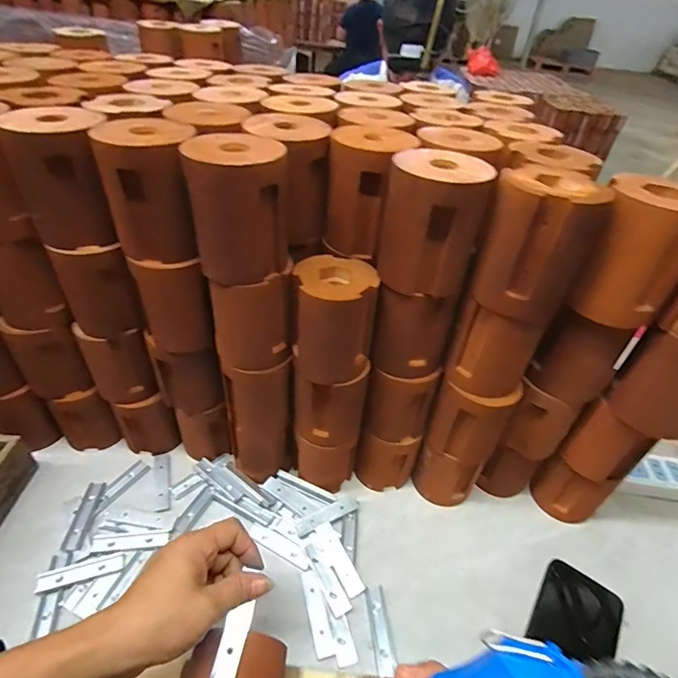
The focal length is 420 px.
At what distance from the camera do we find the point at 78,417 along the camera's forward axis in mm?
515

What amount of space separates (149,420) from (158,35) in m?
0.746

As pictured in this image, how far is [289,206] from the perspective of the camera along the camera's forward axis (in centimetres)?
36.1

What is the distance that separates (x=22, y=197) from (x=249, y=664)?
16.65 inches

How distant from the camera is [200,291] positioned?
1.277 ft

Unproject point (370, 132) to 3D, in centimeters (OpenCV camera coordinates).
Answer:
(2.9, -18.6, 38.1)

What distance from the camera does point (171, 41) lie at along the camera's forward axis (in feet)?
2.704

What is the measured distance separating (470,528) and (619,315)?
1.008 feet

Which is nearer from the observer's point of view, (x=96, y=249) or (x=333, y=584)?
(x=96, y=249)

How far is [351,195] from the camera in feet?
1.246

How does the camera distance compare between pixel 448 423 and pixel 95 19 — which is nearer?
pixel 448 423

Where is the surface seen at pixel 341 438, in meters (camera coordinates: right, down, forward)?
(0.002, 0.110, 0.464)

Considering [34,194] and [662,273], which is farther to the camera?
[34,194]

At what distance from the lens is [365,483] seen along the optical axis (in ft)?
1.778

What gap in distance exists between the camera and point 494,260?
33.9 cm

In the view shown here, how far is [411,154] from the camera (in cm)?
33.9

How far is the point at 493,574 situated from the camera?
1.530ft

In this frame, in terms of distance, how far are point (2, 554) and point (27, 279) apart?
0.980 ft

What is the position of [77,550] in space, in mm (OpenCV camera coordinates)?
(-282, 228, 457)

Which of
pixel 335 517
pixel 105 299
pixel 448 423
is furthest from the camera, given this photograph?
pixel 335 517

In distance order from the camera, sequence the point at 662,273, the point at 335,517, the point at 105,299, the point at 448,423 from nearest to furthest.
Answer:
the point at 662,273 → the point at 105,299 → the point at 448,423 → the point at 335,517

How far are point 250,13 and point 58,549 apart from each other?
1.478 m

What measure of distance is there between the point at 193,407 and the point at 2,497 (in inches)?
9.07
